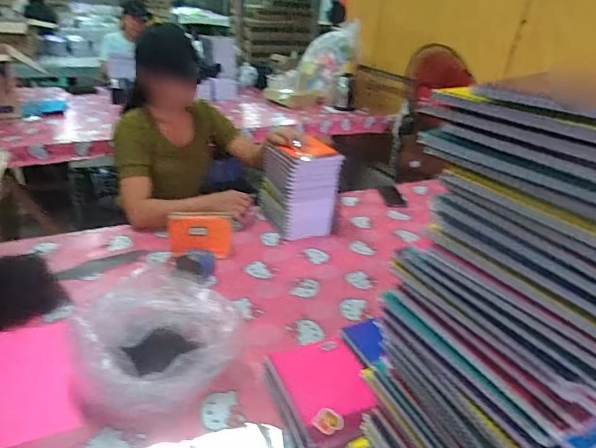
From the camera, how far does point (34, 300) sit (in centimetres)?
116.4

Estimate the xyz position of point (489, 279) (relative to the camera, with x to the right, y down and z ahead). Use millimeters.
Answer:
(159, 46, 369)

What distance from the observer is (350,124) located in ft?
9.18

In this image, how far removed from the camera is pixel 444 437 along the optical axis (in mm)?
448

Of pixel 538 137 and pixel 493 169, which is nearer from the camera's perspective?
pixel 538 137

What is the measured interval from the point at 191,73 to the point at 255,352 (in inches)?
39.32

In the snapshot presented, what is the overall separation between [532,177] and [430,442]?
303 mm

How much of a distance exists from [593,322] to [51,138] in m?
2.19

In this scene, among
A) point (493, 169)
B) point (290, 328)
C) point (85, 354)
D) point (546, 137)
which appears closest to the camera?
point (546, 137)

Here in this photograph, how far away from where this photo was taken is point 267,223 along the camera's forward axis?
1452 millimetres

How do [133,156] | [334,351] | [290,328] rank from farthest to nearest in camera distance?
1. [133,156]
2. [290,328]
3. [334,351]

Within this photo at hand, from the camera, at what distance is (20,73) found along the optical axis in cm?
223.6

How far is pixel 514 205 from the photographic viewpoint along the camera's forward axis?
0.34 metres

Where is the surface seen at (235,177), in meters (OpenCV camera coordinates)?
(-0.397, -0.298, 2.835)

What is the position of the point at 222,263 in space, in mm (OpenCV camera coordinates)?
(-205, 109, 1210)

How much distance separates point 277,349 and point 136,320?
28.7 cm

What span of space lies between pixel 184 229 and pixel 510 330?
97.6 cm

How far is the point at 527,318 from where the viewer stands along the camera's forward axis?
1.128ft

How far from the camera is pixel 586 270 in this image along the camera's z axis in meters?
0.30

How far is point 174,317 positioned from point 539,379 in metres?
0.71

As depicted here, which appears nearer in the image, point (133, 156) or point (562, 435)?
point (562, 435)

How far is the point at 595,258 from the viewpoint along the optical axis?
0.29m

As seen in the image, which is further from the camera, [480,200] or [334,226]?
[334,226]
